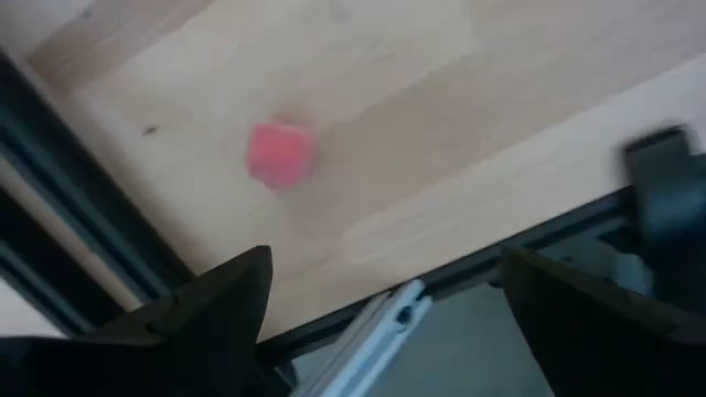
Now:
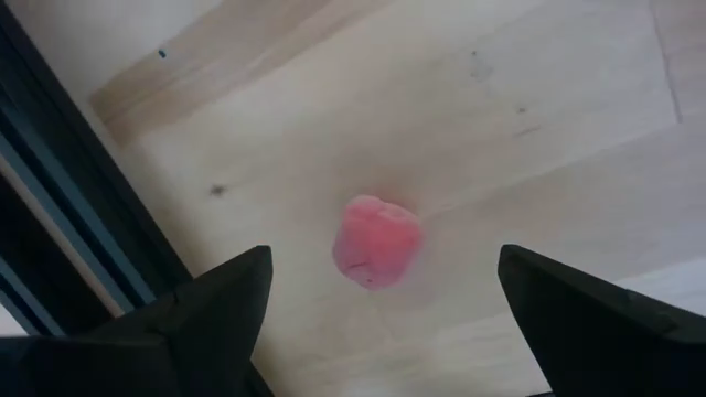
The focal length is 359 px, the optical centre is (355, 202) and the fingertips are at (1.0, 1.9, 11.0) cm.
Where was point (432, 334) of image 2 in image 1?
[337, 232]
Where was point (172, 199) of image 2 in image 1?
[113, 141]
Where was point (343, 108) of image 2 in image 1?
[240, 53]
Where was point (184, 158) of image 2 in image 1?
[118, 105]
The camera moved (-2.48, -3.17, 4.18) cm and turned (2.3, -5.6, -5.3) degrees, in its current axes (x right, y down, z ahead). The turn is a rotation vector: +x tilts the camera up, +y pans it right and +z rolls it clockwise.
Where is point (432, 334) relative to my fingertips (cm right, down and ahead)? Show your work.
In image 1: (337, 232)
Lens distortion: small
Corrected for the turn = (337, 232) rotated by (-2.3, 5.6, 5.3) degrees = (369, 246)
Shift in y = 246 - 334 = -88 px
Pixels from centre = 246 - 202 = 44 px
Depth = (focal length * move down - pixels from centre * move ahead) / shift = (359 * (-3.17) - 44 * 4.18) / (-88) = (-1138.03 - 183.92) / (-88) = -1321.95 / (-88) = 15.0 cm
Right of the camera = (x - centre x) * depth / focal length = (432 - 355) * 15.0 / 359 = 3.2 cm
Down from the camera = (y - centre y) * depth / focal length = (334 - 202) * 15.0 / 359 = 5.5 cm
Offset = (right, down, depth) - fingertips = (3.2, 5.5, 15.0) - (1.0, 1.9, 11.0) = (2.2, 3.6, 4.0) cm
Between the fingers? no
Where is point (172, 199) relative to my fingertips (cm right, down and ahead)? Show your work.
In image 1: (113, 141)
Lens distortion: small
Corrected for the turn = (113, 141) rotated by (-2.3, 5.6, 5.3) degrees = (168, 140)
Shift in y = 140 - 199 = -59 px
Pixels from centre = 140 - 202 = -62 px
Depth = (focal length * move down - pixels from centre * move ahead) / shift = (359 * (-3.17) - (-62) * 4.18) / (-59) = (-1138.03 - (-259.16)) / (-59) = -878.87 / (-59) = 14.9 cm
Right of the camera = (x - centre x) * depth / focal length = (172 - 355) * 14.9 / 359 = -7.6 cm
Down from the camera = (y - centre y) * depth / focal length = (199 - 202) * 14.9 / 359 = -0.1 cm
Offset = (right, down, depth) - fingertips = (-7.6, -0.1, 14.9) - (1.0, 1.9, 11.0) = (-8.6, -2.0, 3.9) cm
Between the fingers? no
